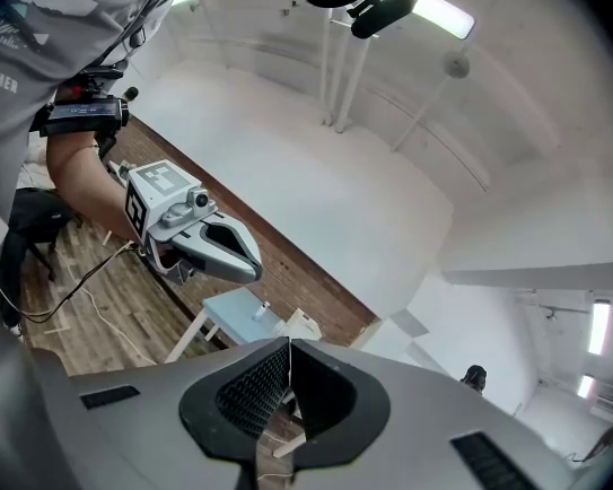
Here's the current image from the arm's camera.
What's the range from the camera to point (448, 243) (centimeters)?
roughly 153.3 cm
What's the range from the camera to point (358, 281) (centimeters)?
roughly 154.0 cm
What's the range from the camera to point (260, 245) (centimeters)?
roughly 167.6 cm
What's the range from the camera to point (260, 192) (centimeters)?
roughly 160.7 cm
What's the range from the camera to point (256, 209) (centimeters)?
roughly 158.5 cm
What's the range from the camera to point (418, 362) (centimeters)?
roughly 156.3 cm
